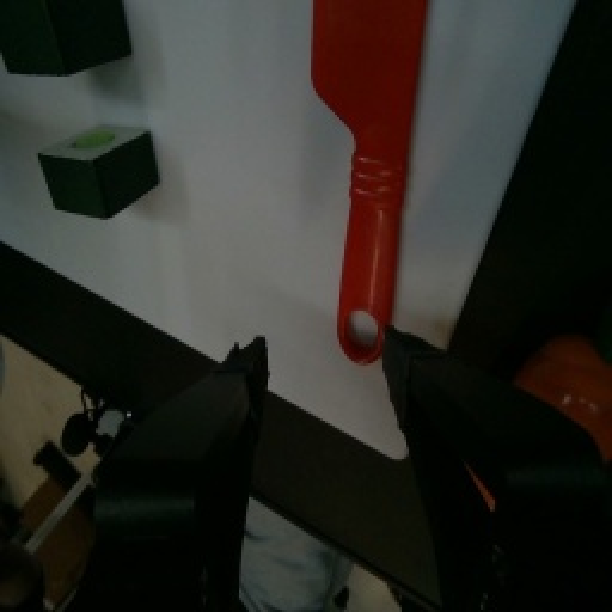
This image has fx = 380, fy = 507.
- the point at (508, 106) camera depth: 5 inches
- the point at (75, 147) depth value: 7 inches
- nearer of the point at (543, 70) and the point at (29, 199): the point at (543, 70)
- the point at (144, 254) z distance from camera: 9 inches
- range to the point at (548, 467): 3 inches
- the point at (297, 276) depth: 7 inches
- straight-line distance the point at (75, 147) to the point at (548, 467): 8 inches
